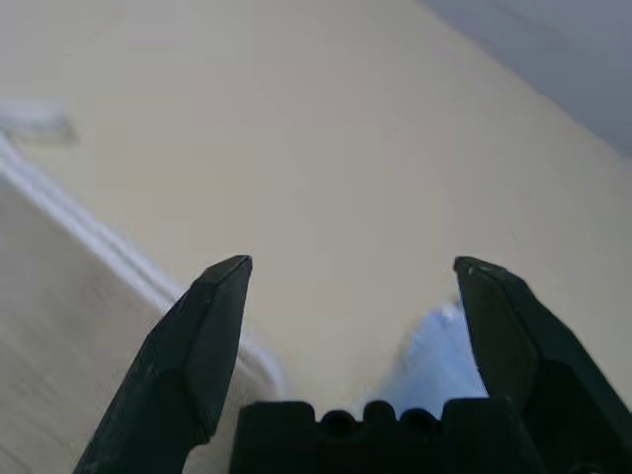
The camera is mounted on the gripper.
What depth does the camera see pixel (34, 307) at, in centimetres?
18.1 cm
Which has the larger distance to the camera, pixel (361, 99) or pixel (333, 267)?
pixel (361, 99)
Give me the depth of pixel (394, 124). Report lengths in centimetres.
46.8 cm
Checking: how far is pixel (421, 185) from my camera right now, in centimetres?
40.4 cm
Between pixel (312, 131) and pixel (361, 99), how far is it, in centimetres?
12.9 cm
Camera distance of pixel (408, 166), in centimetres?
41.7 cm
depth of pixel (312, 131)
Report lengths in centimetres.
38.1 cm
From pixel (333, 267), how far is pixel (421, 185), in centimetres?
17.5 cm
